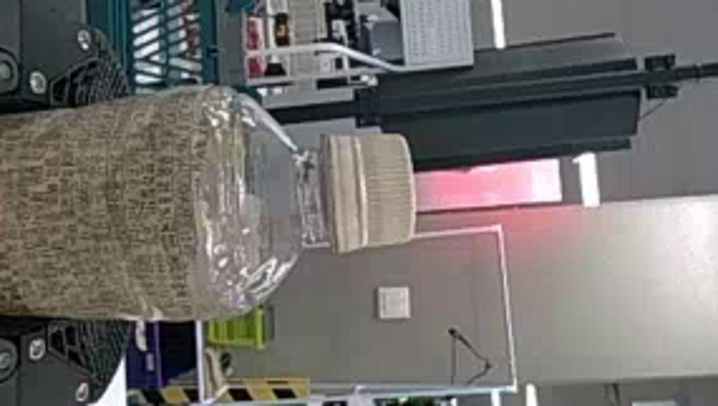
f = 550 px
The camera sees the surface at (313, 334) at a depth of 223 cm.
The camera sees the surface at (487, 326) at a depth of 219 cm.
The z-distance from the camera to the surface at (424, 298) is 221 cm.
The surface at (542, 273) is at a depth of 218 cm.
As the crow flies, the surface at (424, 298) to the surface at (374, 109) is 98 cm.
From the surface at (487, 326) to the surface at (182, 74) it is 187 cm.
From the viewpoint of this photo, the surface at (152, 3) is 56 cm away.
